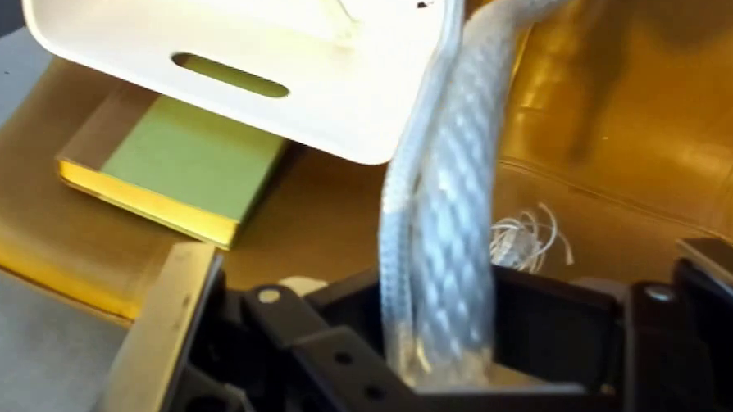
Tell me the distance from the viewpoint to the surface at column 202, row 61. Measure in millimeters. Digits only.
476
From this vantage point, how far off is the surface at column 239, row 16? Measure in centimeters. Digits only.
53.6
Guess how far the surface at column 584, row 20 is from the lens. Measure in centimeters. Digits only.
49.3
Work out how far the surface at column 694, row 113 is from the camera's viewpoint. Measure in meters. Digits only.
0.516
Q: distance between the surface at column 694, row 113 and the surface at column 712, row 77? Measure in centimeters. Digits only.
3.2
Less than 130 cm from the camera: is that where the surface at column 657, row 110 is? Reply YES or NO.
YES
